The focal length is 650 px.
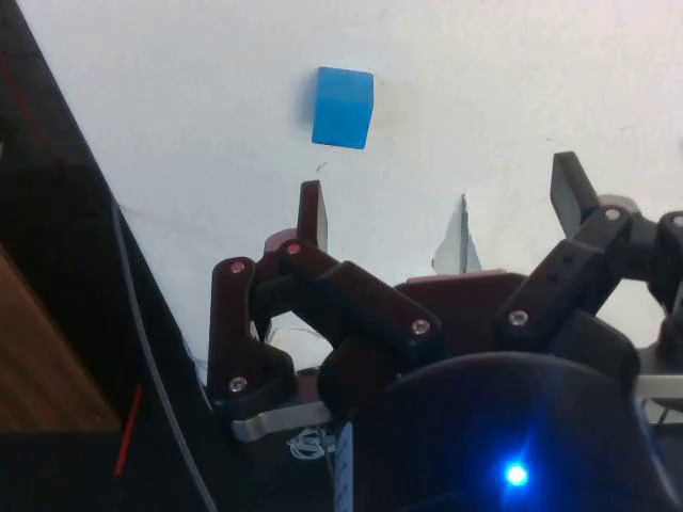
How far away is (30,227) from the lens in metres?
1.745

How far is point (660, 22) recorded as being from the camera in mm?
542

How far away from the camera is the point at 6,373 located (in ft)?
5.793

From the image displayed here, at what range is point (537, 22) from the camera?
54.6cm

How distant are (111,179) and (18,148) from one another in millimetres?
1048

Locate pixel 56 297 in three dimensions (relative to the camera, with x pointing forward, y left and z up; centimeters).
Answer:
(194.2, 85.4, -8.8)

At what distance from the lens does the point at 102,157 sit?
0.658 metres

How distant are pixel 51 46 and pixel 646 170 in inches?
22.59

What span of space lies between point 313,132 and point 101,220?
129.6cm

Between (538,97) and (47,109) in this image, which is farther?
(47,109)

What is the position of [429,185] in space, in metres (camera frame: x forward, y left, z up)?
(0.682, -0.090, 0.087)

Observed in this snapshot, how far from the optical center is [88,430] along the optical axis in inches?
78.31

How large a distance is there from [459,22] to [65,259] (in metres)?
1.569

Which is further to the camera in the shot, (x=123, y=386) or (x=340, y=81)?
(x=123, y=386)

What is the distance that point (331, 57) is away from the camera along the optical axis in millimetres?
571

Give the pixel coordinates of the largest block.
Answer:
[342, 107]

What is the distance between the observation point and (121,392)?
2043 millimetres

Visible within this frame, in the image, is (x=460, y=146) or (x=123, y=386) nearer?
(x=460, y=146)
